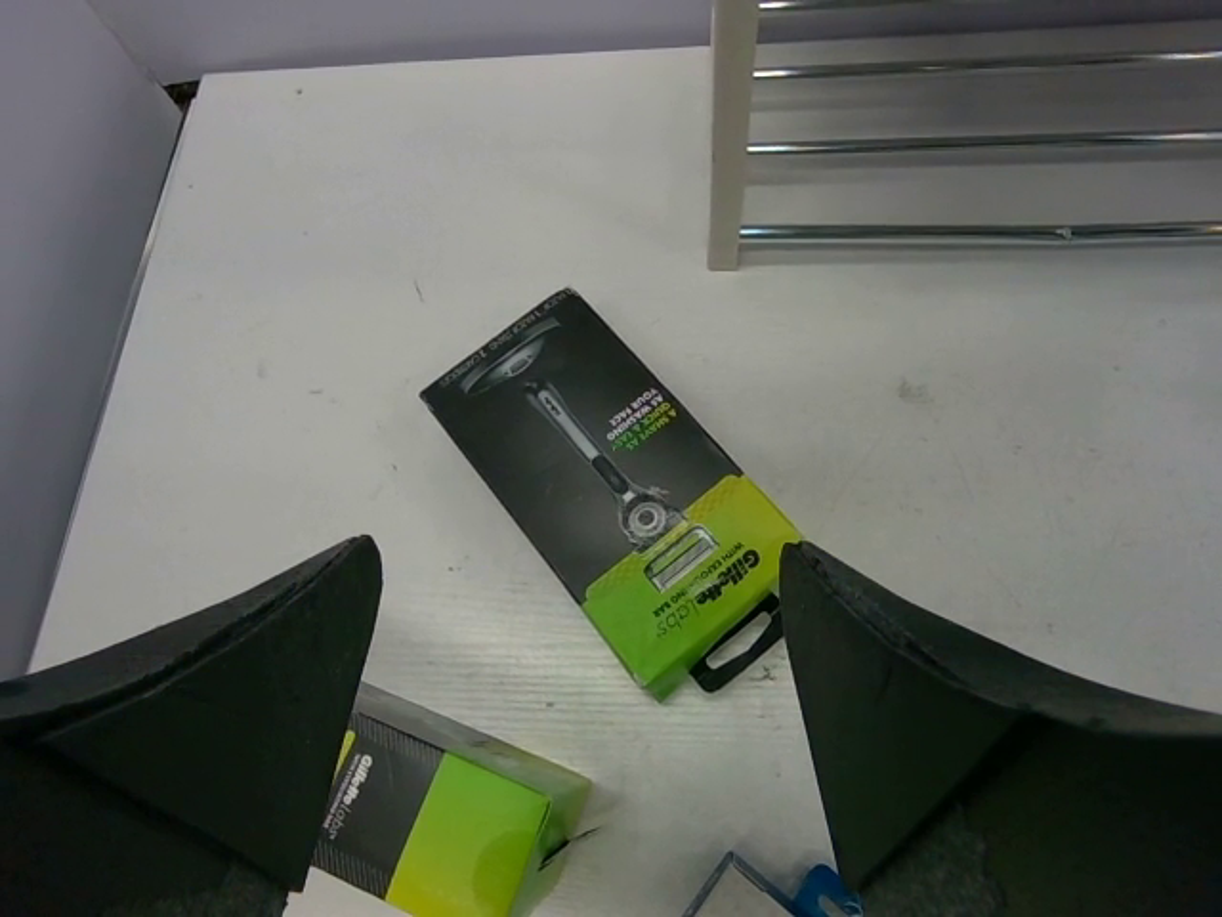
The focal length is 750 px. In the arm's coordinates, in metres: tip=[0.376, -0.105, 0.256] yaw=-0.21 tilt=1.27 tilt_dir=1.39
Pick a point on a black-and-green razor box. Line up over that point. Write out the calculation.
Black-and-green razor box: at (451, 822)
Where the gripper would land: (642, 668)
Error right in the picture ≈ -0.066 m
Error up in the picture ≈ -0.059 m
Picture right, in the arm's axes = (cos(yaw), sin(yaw)) = (cos(-0.21), sin(-0.21)) = (0.978, -0.208)
Picture up, in the arm's axes = (-sin(yaw), cos(yaw)) = (0.208, 0.978)
Move = error right × picture right + error up × picture up = -0.066 × (0.978, -0.208) + (-0.059) × (0.208, 0.978) = (-0.077, -0.044) m
New position = tip + move = (0.376, -0.105) + (-0.077, -0.044) = (0.299, -0.149) m
Distance to move = √((-0.077)² + (-0.044)²) = 0.089 m
Lined up before moving (within 0.02 m)? 0.089 ≥ 0.02, so no
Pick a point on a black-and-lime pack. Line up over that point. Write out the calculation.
Black-and-lime pack: at (646, 520)
Where the gripper would land: (642, 668)
Error right in the picture ≈ 0.001 m
Error up in the picture ≈ 0.066 m
Picture right, in the arm's axes = (cos(yaw), sin(yaw)) = (cos(-0.21), sin(-0.21)) = (0.978, -0.208)
Picture up, in the arm's axes = (-sin(yaw), cos(yaw)) = (0.208, 0.978)
Move = error right × picture right + error up × picture up = 0.001 × (0.978, -0.208) + 0.066 × (0.208, 0.978) = (0.015, 0.064) m
New position = tip + move = (0.376, -0.105) + (0.015, 0.064) = (0.391, -0.041) m
Distance to move = √(0.015² + 0.064²) = 0.066 m
Lined up before moving (within 0.02 m)? 0.066 ≥ 0.02, so no
